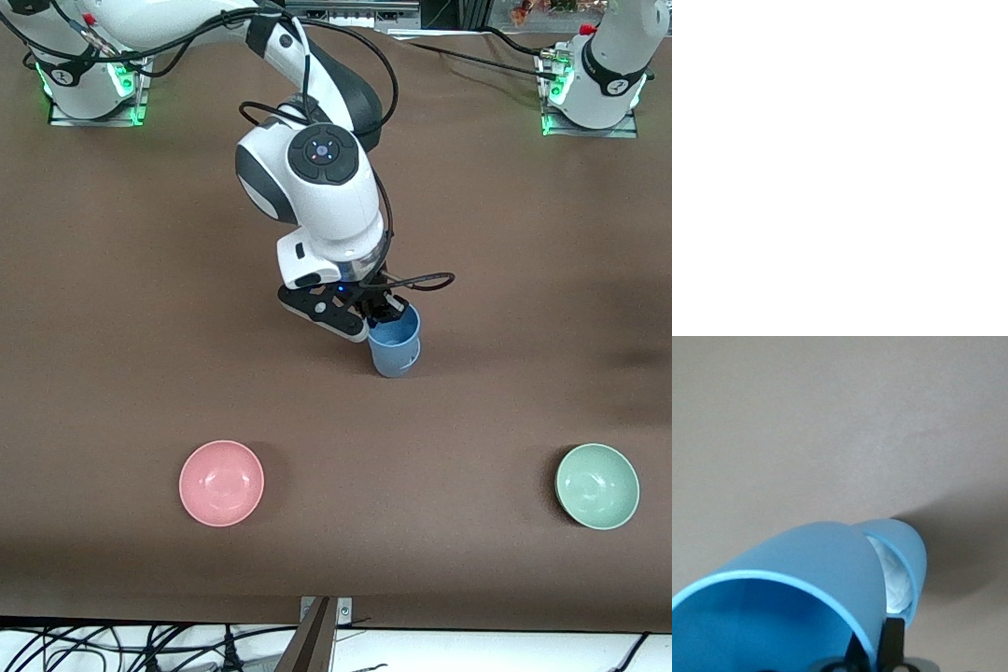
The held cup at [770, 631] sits 20 centimeters from the camera.
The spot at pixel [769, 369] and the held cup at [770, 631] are 26 centimeters apart.
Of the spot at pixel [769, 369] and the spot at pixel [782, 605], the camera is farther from the spot at pixel [769, 369].
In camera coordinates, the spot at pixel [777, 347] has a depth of 37 centimeters.
